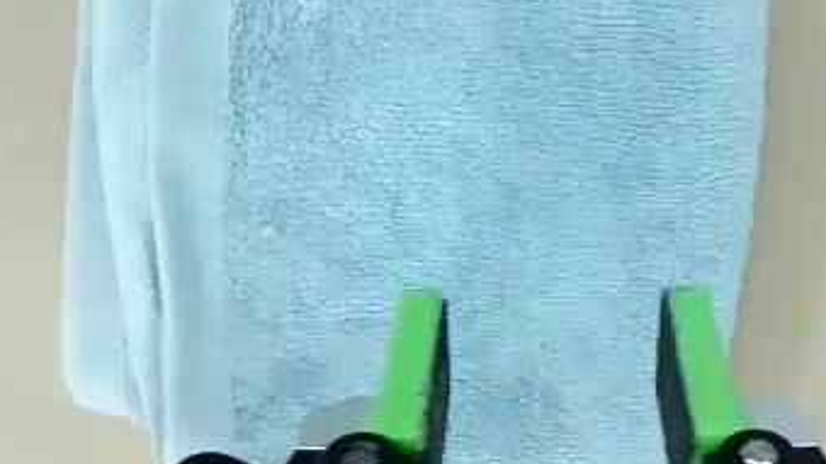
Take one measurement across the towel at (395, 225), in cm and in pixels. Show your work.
Actual size ≈ 15.1 cm
Edges: (154, 214), (746, 243)
Size in the image = √((746 − 154)² + (243 − 214)²) = 593 px
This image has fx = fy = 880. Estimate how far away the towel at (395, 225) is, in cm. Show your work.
Depth = focal length × actual size ÷ size in the image = 880 × 15.1 ÷ 593 = 22.4 cm
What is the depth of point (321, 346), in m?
0.213
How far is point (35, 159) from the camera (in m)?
0.245
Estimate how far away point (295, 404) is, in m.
0.212
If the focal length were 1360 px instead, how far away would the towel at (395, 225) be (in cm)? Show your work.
Depth = focal length × actual size ÷ size in the image = 1360 × 15.1 ÷ 593 = 34.6 cm
